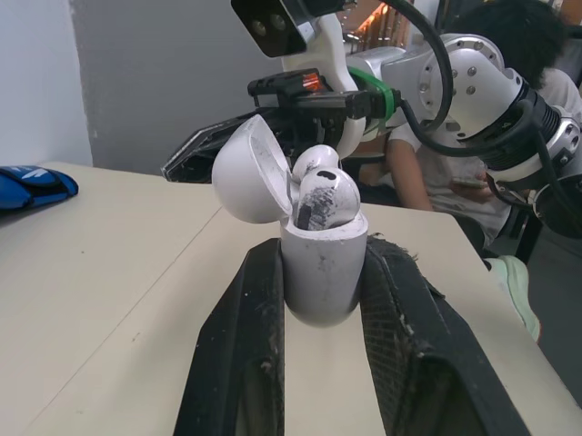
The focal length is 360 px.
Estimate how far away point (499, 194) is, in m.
0.299
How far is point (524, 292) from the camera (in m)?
0.853
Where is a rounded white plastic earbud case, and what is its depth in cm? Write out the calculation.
Position in the image: (255, 188)
Edge pixels: (239, 127), (355, 306)
Size in pixels = √((355 − 239)² + (306 − 127)²) = 213 px
Physical size ≈ 5.4 cm
Depth = focal length × physical size / size in pixels = 360 × 5.4 / 213 = 9.1 cm
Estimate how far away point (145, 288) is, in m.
0.361
